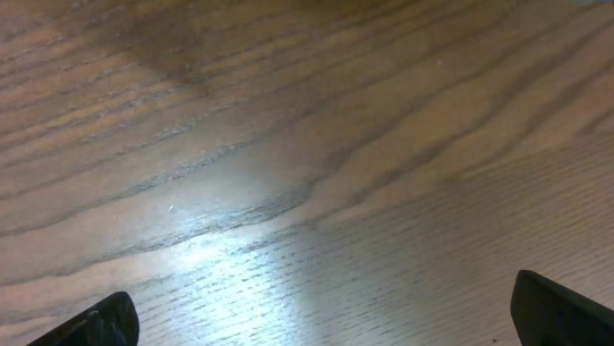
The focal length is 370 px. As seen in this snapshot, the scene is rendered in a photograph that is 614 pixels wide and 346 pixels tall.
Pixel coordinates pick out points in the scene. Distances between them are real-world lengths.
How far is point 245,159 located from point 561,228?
0.186m

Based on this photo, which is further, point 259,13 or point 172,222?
point 172,222

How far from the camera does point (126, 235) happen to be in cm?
17.3

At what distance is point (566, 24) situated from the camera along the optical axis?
17.3cm

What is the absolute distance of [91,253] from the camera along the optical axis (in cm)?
17.3

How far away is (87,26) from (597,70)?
0.773 feet

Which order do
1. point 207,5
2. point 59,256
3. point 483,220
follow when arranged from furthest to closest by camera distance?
point 483,220
point 59,256
point 207,5

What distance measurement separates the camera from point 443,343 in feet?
0.735

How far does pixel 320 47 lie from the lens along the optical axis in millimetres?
160

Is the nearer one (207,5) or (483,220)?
(207,5)

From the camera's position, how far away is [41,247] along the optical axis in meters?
0.169

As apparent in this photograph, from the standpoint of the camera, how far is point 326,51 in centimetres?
16.1

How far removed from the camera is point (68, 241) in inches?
6.68

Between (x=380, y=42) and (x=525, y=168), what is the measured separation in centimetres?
10.6

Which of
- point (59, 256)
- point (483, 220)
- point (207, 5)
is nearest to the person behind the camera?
point (207, 5)

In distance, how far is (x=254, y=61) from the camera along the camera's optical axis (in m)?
0.158

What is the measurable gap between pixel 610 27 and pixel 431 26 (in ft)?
0.306

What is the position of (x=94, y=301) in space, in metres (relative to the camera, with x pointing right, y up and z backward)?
(-0.105, -0.063, -0.181)

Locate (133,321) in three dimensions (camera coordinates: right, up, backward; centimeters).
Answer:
(-4.2, -3.5, -8.7)

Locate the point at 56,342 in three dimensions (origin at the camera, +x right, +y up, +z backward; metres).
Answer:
(-0.044, -0.029, -0.063)

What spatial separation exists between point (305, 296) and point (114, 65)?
0.143m

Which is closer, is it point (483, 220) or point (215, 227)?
point (215, 227)

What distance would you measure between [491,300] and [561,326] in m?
0.168
